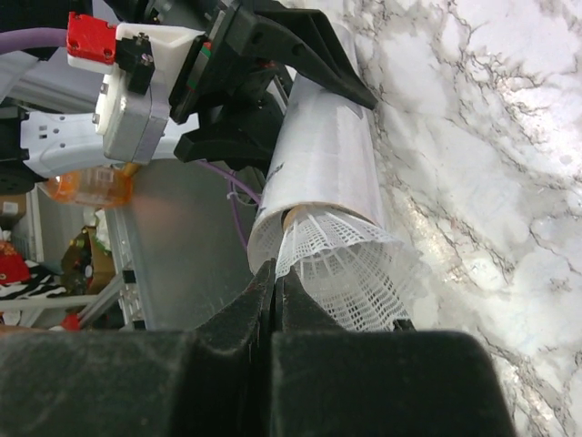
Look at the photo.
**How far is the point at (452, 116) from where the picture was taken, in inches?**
Around 15.2 in.

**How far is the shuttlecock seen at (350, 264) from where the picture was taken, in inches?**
Around 6.5 in.

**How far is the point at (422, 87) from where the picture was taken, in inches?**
Around 16.1 in.

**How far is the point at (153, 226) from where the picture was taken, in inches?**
Around 29.7 in.

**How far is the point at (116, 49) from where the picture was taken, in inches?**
Around 6.2 in.

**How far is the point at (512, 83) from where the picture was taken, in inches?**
Around 13.8 in.

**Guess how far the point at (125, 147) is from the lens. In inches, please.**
Around 7.3 in.

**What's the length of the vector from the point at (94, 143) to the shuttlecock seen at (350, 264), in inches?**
Around 14.5 in.

